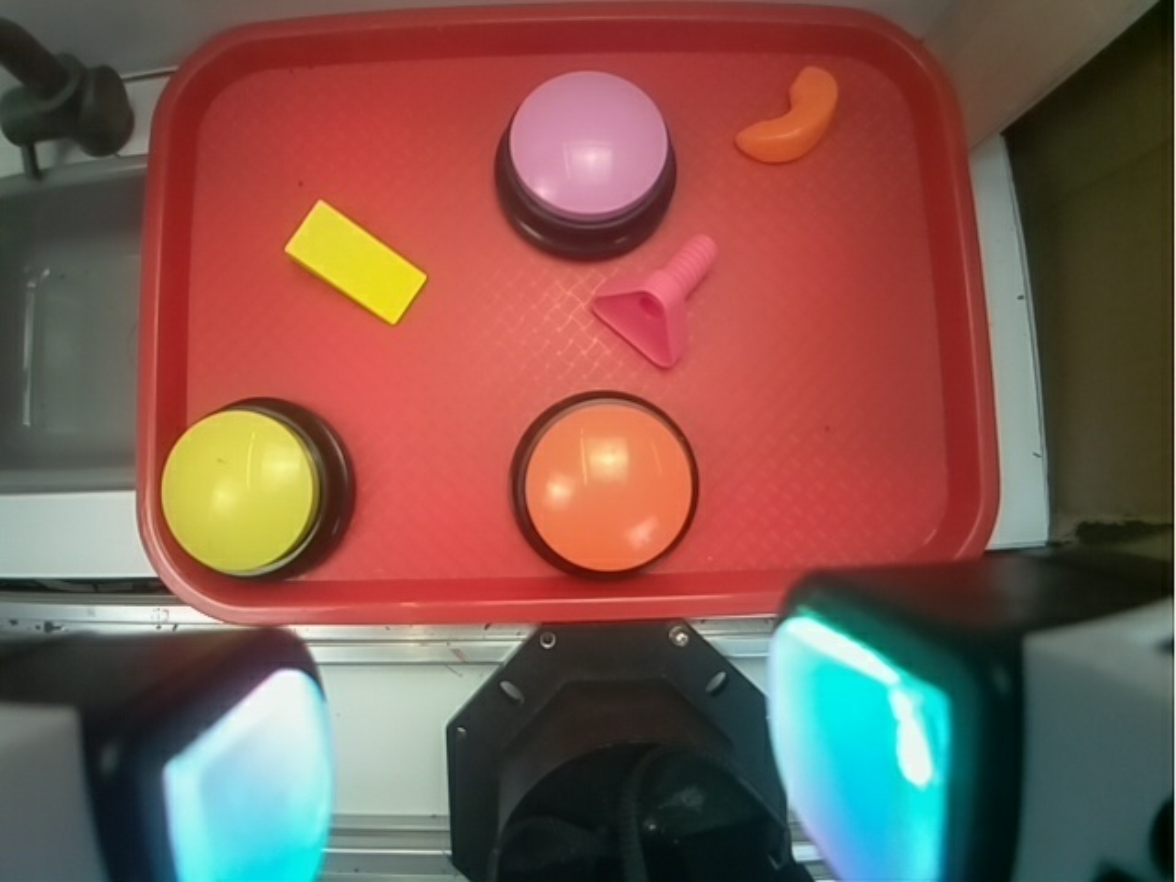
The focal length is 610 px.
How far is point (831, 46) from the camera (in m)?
0.302
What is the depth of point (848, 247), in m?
0.299
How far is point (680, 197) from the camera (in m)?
0.298
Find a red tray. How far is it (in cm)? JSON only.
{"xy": [958, 276], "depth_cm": 28.8}
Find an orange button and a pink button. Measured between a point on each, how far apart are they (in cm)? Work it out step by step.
Orange button: pixel (605, 484), depth ≈ 25.1 cm
Pink button: pixel (588, 155), depth ≈ 26.2 cm
Offset across the image ≈ 14.3 cm
Depth offset = 26.2 - 25.1 = 1.1 cm
Total distance = √(offset across the image² + depth offset²) = √(14.3² + 1.1²) = 14.3 cm
